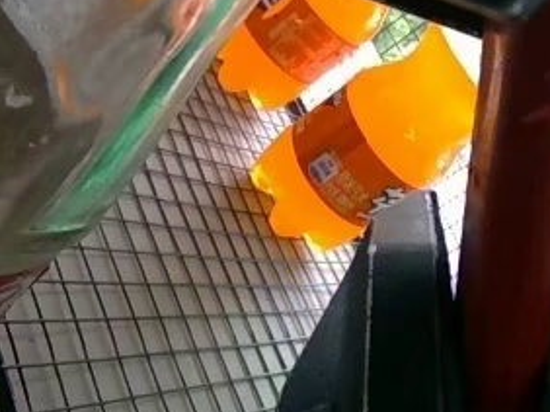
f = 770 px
### closer one? the surface at [375, 92] / the surface at [164, 252]
The surface at [164, 252].

### Would the surface at [242, 309] be more than 53 cm from the camera in this shot? Write 1 for yes and 0 for no.
0

### The surface at [287, 47] — depth, in centimetres?
39.2 cm.

### Kindly provide the distance between the surface at [287, 47] and the surface at [164, 252]. Use centimetres.
14.5 cm.

### How much distance separates the camera from the surface at [235, 188], in centimetres?
36.7 cm.

